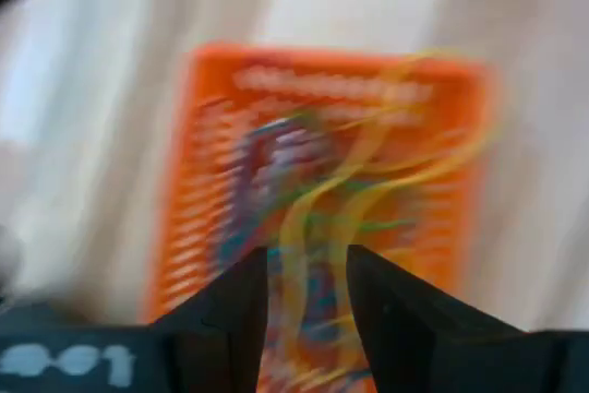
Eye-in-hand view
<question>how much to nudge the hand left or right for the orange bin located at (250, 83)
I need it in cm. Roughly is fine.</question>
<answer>It comes to 2 centimeters to the left.</answer>
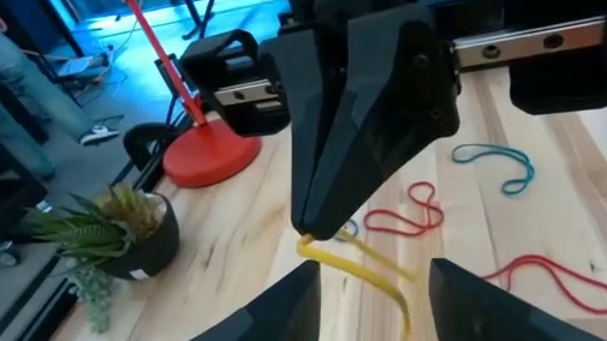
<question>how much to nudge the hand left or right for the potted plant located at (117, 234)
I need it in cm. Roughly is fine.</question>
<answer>It comes to 23 centimeters to the left.</answer>
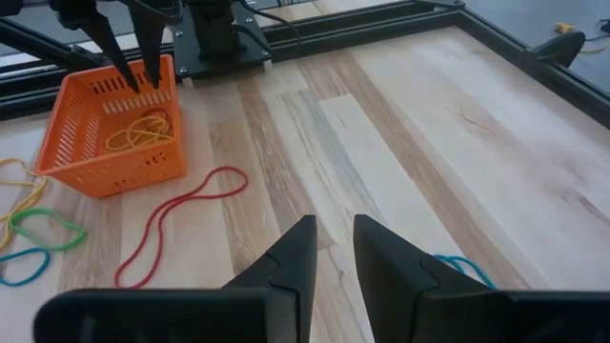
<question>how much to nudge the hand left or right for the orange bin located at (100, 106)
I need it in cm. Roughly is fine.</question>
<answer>It comes to 25 centimeters to the left.</answer>
